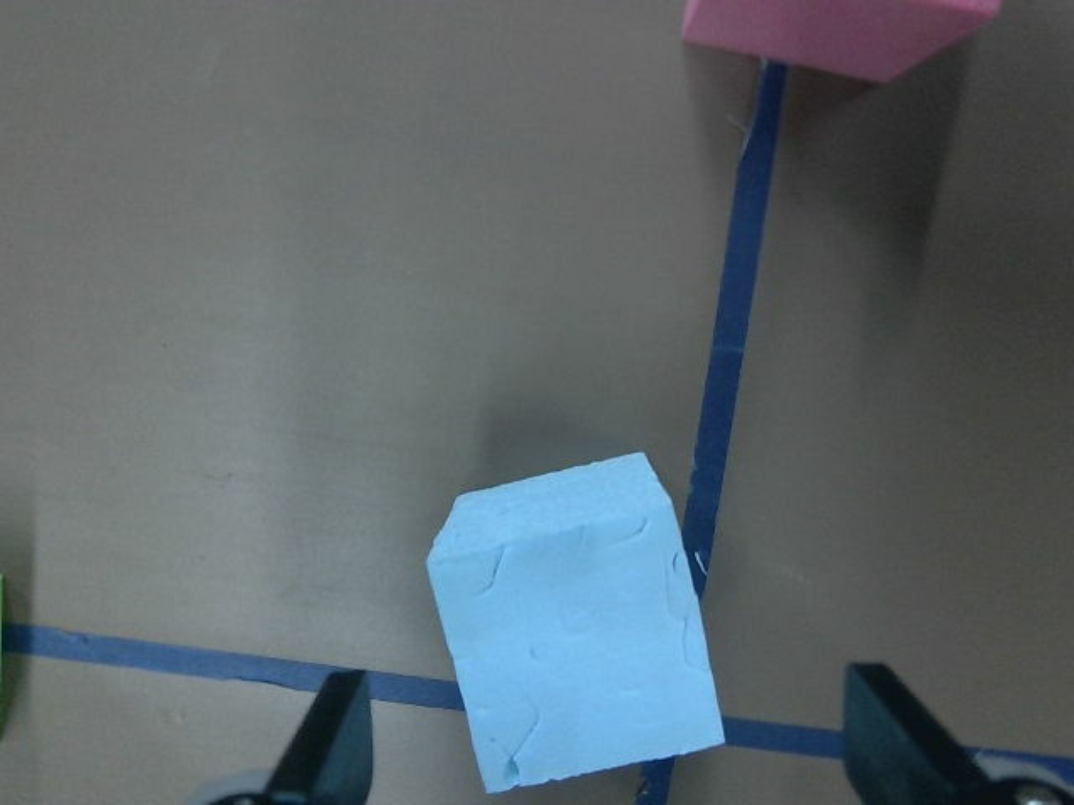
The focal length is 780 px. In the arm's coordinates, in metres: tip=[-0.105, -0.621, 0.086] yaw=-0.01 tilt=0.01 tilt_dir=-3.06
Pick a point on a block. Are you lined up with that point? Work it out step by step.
Block: at (568, 607)
Where the gripper would land: (596, 638)
Gap right in the picture ≈ -0.006 m
Gap up in the picture ≈ 0.008 m
Picture right, in the arm's axes = (cos(yaw), sin(yaw)) = (cos(-0.01), sin(-0.01)) = (1.000, -0.010)
Picture up, in the arm's axes = (-sin(yaw), cos(yaw)) = (0.010, 1.000)
Move = gap right × picture right + gap up × picture up = -0.006 × (1.000, -0.010) + 0.008 × (0.010, 1.000) = (-0.006, 0.008) m
Target = tip + move = (-0.105, -0.621) + (-0.006, 0.008) = (-0.111, -0.613) m
Length of the move = √((-0.006)² + 0.008²) = 0.010 m
Lined up (within 0.02 m)? 0.010 < 0.02, so yes
